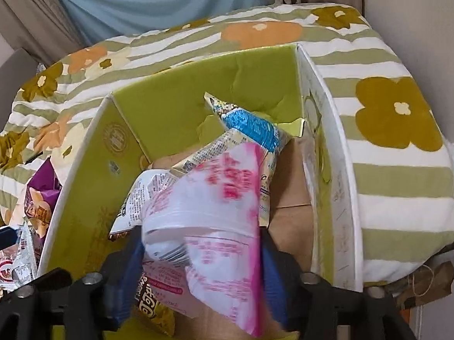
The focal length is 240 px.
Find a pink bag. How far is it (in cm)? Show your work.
Position in the image: (201, 224)
Endpoints: (142, 238), (258, 239)
Apparent span = √((258 - 142)² + (239 - 238)²) = 116 px
Real span ≈ 5.3 cm
Distance = focal length · real span / apparent span = 240 · 5.3 / 116 = 11.0 cm
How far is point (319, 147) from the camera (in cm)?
20.2
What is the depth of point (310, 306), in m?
0.061
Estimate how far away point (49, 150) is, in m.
0.917
